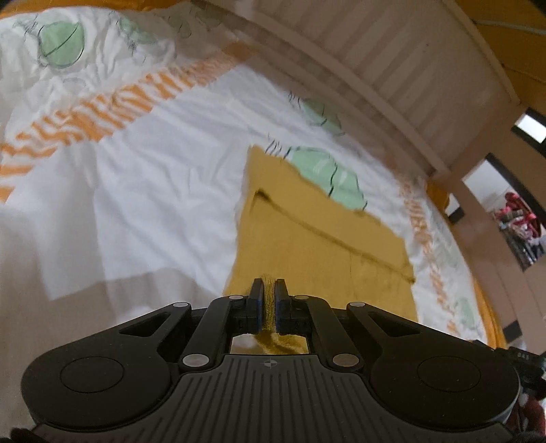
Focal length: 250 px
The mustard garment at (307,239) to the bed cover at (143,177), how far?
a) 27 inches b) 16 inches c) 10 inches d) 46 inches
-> c
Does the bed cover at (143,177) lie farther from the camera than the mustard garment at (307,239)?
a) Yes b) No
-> b
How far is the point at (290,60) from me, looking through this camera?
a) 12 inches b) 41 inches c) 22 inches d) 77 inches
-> b
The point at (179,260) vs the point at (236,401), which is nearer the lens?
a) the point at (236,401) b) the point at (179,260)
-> a
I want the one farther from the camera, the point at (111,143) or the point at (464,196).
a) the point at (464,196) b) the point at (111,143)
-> a
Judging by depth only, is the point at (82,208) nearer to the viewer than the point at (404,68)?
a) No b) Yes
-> b
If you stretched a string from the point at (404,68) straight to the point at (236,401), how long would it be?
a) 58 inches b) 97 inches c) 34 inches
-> a
